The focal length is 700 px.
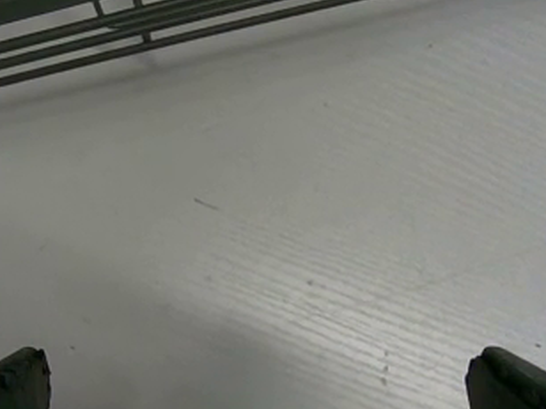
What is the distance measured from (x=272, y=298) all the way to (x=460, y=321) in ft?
0.240

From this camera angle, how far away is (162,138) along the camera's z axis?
0.919ft

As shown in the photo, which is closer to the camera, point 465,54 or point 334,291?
point 334,291

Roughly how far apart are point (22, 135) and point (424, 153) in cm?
16.1

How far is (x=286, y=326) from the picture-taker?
266 mm

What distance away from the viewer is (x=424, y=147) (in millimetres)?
282

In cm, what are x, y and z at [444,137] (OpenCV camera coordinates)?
(6.8, -2.7, 28.3)

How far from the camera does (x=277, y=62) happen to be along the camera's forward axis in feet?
0.943

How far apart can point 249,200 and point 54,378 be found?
0.332 feet

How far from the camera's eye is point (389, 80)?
0.287 m

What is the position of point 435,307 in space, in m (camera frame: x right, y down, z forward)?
(0.063, 0.040, 0.269)

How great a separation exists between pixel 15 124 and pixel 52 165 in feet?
0.075

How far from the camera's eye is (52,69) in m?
0.283

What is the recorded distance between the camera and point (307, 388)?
0.262 meters

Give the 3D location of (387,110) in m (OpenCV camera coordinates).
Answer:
(0.046, -0.037, 0.284)

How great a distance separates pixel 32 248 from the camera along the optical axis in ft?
0.887

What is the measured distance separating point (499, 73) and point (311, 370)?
142mm

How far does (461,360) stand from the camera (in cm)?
26.5

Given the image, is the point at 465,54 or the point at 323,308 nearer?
the point at 323,308
